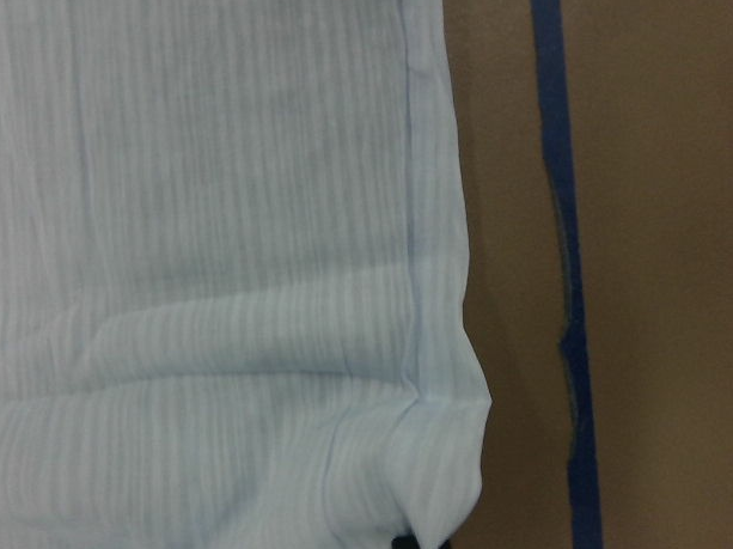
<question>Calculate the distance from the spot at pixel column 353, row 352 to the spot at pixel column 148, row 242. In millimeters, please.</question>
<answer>about 83 mm</answer>
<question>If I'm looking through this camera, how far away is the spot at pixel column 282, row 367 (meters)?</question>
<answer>about 0.192 m</answer>
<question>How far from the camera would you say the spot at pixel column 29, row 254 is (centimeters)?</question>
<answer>about 20.2 cm</answer>
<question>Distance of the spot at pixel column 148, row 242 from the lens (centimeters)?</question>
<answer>about 19.8 cm</answer>
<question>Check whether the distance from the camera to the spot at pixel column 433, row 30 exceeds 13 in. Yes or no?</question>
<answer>no</answer>
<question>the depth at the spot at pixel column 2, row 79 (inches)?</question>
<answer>about 8.0 in</answer>
